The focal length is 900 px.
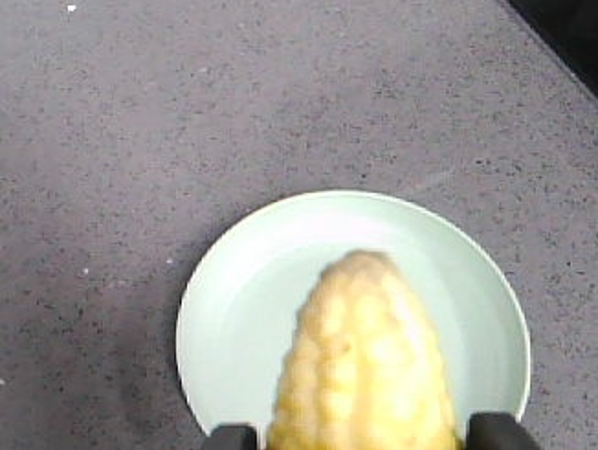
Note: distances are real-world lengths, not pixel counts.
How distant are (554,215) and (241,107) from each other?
0.723ft

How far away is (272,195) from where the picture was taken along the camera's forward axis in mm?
575

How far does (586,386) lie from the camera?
0.516 meters

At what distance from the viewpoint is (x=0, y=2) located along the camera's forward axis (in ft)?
2.123

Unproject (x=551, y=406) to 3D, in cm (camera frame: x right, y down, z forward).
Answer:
(14.4, 10.4, 50.7)

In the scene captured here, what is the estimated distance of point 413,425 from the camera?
10.8cm

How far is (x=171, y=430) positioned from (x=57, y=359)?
7.5 cm

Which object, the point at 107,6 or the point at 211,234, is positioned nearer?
the point at 211,234

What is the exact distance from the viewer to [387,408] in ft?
0.353

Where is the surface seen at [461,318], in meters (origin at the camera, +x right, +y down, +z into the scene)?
(0.096, 0.055, 0.527)

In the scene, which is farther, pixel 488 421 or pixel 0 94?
pixel 0 94

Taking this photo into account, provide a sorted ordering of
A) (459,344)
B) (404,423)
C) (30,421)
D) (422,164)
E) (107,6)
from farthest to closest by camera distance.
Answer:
(107,6) → (422,164) → (459,344) → (30,421) → (404,423)

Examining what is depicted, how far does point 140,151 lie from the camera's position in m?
0.586

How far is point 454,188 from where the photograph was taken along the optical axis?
0.590 m

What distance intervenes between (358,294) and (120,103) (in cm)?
51.6

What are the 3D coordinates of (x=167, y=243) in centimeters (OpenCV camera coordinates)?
(-7.7, 1.1, 54.8)

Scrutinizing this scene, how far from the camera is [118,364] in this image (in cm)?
50.2

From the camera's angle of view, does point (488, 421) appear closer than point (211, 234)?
Yes

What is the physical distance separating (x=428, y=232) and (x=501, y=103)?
0.476 feet

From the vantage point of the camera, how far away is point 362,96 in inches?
24.79

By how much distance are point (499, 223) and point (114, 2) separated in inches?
12.31

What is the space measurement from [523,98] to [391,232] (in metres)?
0.170

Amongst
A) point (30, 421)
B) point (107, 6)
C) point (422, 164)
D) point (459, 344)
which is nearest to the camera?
point (30, 421)
